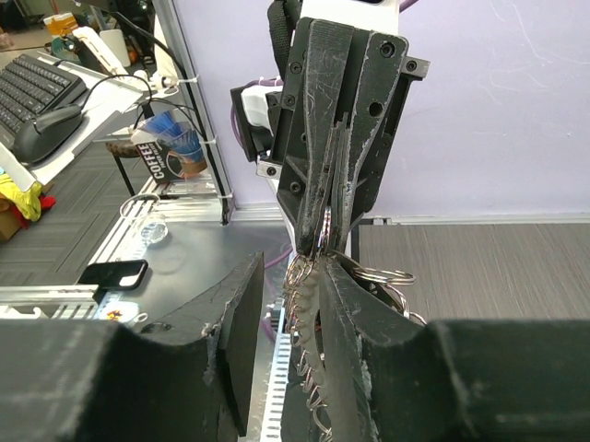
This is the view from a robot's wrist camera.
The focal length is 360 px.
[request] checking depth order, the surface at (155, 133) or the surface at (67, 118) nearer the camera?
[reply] Going with the surface at (67, 118).
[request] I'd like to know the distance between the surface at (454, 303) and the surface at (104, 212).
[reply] Close to 2332 mm.
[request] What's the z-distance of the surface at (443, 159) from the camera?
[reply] I'd estimate 759 mm.
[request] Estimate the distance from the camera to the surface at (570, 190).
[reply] The surface at (570, 190) sits about 775 mm away.
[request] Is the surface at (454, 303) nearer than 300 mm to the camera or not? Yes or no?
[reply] no
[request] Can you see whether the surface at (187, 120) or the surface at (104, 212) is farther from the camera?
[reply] That's the surface at (104, 212).
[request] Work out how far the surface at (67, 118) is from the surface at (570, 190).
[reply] Best guess: 948 mm.
